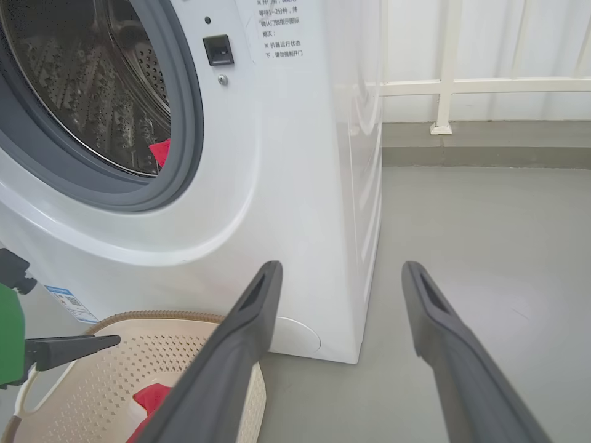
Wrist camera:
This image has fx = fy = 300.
Let me know the depth of the washing machine at 308,185. (Unit: centimetres)
Answer:
Somewhere near 27.5 cm.
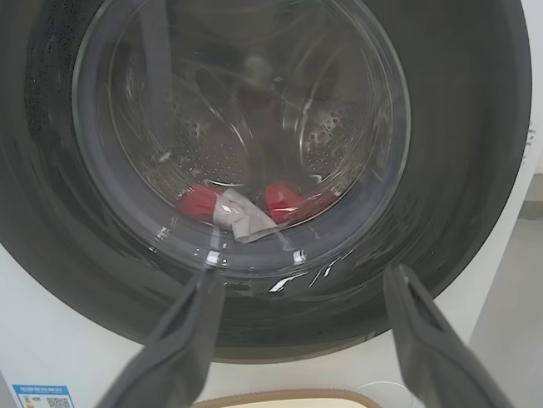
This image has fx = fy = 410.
Let me know the depth of point 323,253. (Unit: centimetres)
Answer:
Somewhere near 44.0 cm.
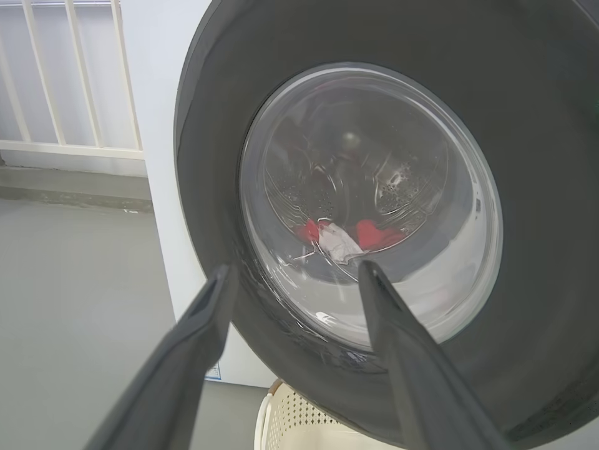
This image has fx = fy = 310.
Let me know the depth of the white railing at 33,81. (Unit: centimetres)
Answer:
Somewhere near 103.4 cm.
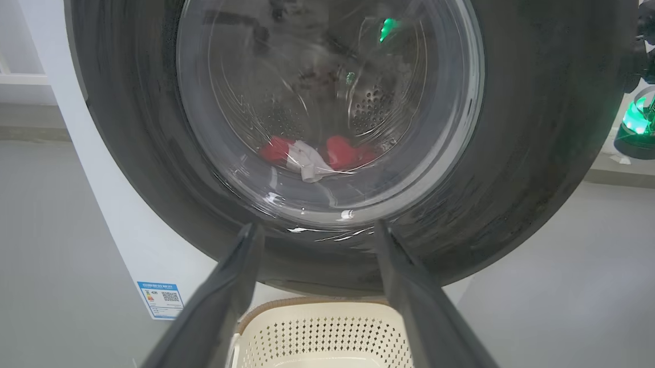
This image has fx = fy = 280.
Let me know the depth of point 155,296. (Unit: centimetres)
Answer:
Somewhere near 48.4 cm.
